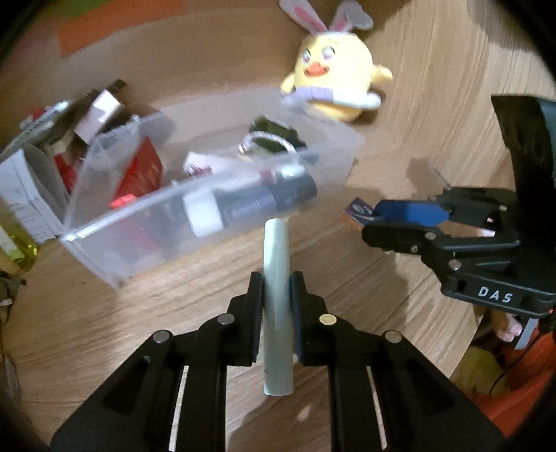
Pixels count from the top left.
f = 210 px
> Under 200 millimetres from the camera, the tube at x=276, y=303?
yes
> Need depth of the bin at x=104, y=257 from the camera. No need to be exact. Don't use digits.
one hundred nineteen millimetres
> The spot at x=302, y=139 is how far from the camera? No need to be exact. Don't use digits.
two hundred fifty-nine millimetres
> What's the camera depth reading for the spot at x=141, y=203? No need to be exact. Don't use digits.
one hundred eleven millimetres
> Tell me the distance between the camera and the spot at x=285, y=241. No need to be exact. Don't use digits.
one hundred thirty-three millimetres
